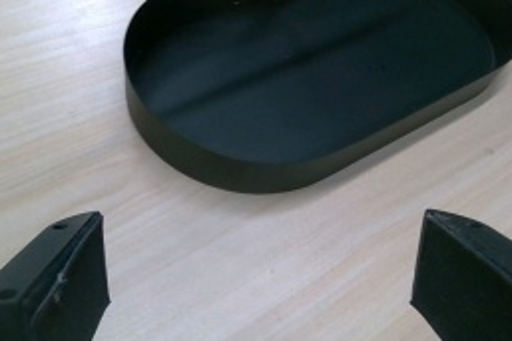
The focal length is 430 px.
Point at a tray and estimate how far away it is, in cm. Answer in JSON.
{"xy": [293, 64], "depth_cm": 29.0}
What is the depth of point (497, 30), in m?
0.325
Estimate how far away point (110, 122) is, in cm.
24.8
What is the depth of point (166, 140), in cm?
22.3
